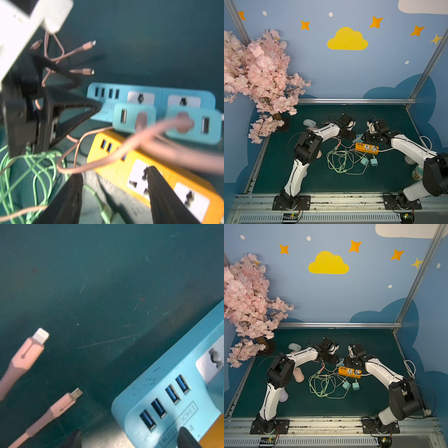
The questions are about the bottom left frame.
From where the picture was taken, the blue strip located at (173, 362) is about 10 cm away.
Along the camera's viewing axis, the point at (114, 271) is 12 cm out.
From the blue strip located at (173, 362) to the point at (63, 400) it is 8 cm.
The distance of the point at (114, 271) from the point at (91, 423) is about 11 cm.
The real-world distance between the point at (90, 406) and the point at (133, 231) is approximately 13 cm.
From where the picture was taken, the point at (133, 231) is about 12 cm away.
